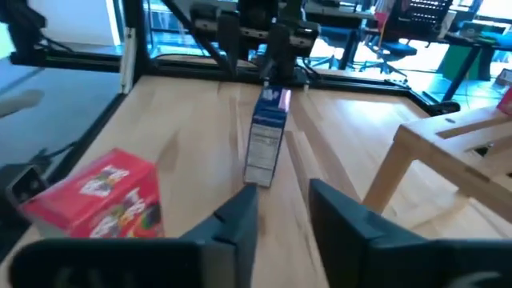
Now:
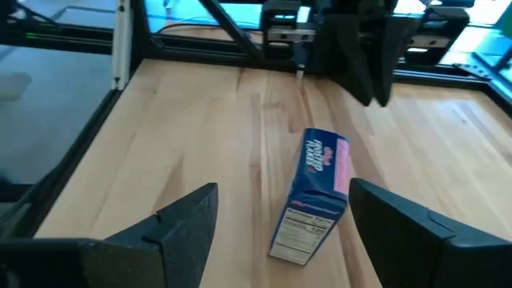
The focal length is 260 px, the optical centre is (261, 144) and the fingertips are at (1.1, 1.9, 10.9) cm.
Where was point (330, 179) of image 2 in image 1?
[277, 103]
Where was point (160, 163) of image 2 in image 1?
[160, 136]
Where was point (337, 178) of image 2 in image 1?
[281, 101]
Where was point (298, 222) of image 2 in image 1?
[260, 137]
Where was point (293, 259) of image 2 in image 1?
[261, 181]
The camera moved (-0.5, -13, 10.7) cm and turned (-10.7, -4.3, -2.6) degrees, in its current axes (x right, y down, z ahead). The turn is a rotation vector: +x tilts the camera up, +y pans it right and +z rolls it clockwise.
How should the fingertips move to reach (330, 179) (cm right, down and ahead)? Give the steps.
Same point in image 1: (277, 103)
Lens distortion: small
Corrected for the turn = (277, 103) rotated by (10.7, 4.3, 2.6) degrees = (301, 52)
Shift in y = 52 - 179 = -127 px
Pixels from centre = 52 - 144 = -92 px
Depth = (focal length * move down - pixels from centre * move ahead) / shift = (260 * (-13) - (-92) * 10.7) / (-127) = (-3380 - (-984.4)) / (-127) = -2395.6 / (-127) = 18.9 cm
Right of the camera = (x - centre x) * depth / focal length = (330 - 261) * 18.9 / 260 = 5.0 cm
Down from the camera = (y - centre y) * depth / focal length = (179 - 144) * 18.9 / 260 = 2.5 cm
Offset = (right, down, depth) - fingertips = (5.0, 2.5, 18.9) - (1.1, 1.9, 10.9) = (3.9, 0.6, 8.0) cm
Is that point where the fingertips would close? no
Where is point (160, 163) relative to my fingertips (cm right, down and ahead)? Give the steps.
Same point in image 1: (160, 136)
Lens distortion: small
Corrected for the turn = (160, 136) rotated by (10.7, 4.3, 2.6) degrees = (181, 83)
Shift in y = 83 - 163 = -80 px
Pixels from centre = 83 - 144 = -61 px
Depth = (focal length * move down - pixels from centre * move ahead) / shift = (260 * (-13) - (-61) * 10.7) / (-80) = (-3380 - (-652.7)) / (-80) = -2727.3 / (-80) = 34.1 cm
Right of the camera = (x - centre x) * depth / focal length = (160 - 261) * 34.1 / 260 = -13.2 cm
Down from the camera = (y - centre y) * depth / focal length = (163 - 144) * 34.1 / 260 = 2.5 cm
Offset = (right, down, depth) - fingertips = (-13.2, 2.5, 34.1) - (1.1, 1.9, 10.9) = (-14.3, 0.6, 23.2) cm
Is that point where the fingertips would close? no
